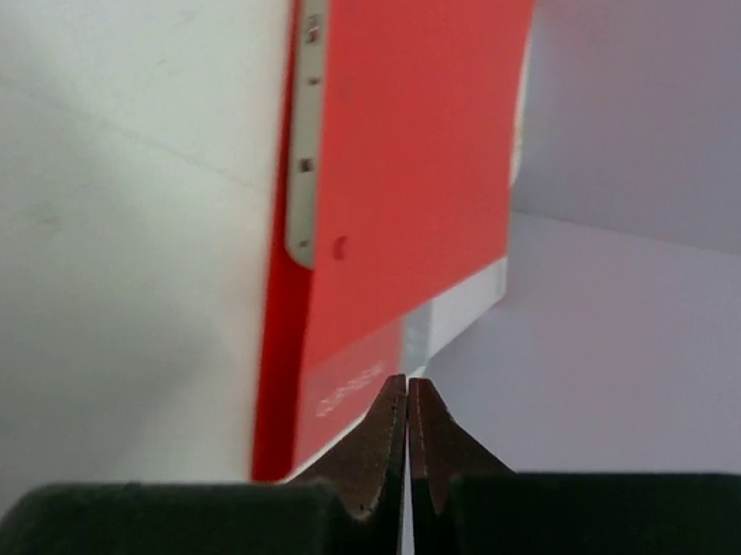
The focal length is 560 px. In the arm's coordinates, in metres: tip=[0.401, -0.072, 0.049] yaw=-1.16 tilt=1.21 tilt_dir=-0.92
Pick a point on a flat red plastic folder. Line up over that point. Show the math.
Flat red plastic folder: at (405, 171)
Spot straight below the gripper: (229, 343)
Offset right in the picture ≈ 0.109 m
Offset up in the picture ≈ 0.013 m
Picture right, in the arm's axes = (cos(yaw), sin(yaw)) = (cos(-1.16), sin(-1.16)) = (0.399, -0.917)
Picture up, in the arm's axes = (-sin(yaw), cos(yaw)) = (0.917, 0.399)
Move = offset right · picture right + offset up · picture up = 0.109 · (0.399, -0.917) + 0.013 · (0.917, 0.399) = (0.055, -0.095) m
Target = tip + move = (0.401, -0.072) + (0.055, -0.095) = (0.456, -0.167) m
Length of the move = √(0.055² + (-0.095)²) = 0.110 m
Lined up to begin with (within 0.02 m)? 0.110 ≥ 0.02, so no
